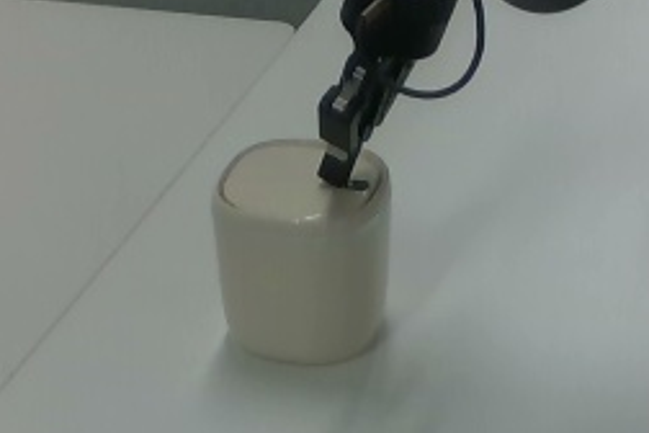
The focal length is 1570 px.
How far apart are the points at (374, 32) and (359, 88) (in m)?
0.043
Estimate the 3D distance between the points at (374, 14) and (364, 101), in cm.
6.9
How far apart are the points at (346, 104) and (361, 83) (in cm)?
2.1
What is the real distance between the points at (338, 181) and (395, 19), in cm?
15.6
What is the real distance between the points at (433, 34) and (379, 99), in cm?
6.4
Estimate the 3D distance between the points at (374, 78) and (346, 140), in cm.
5.1
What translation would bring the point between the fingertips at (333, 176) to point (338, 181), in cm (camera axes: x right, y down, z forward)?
0.4, 0.5, -0.9
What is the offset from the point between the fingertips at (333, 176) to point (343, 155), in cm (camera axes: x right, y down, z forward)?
0.6, -1.1, -3.0
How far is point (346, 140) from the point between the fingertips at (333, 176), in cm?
7.2
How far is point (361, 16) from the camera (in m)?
1.078
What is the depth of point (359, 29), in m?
1.083
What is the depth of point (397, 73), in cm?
113.4
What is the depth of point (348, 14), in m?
1.089
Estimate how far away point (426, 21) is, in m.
1.070
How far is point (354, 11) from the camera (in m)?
1.082
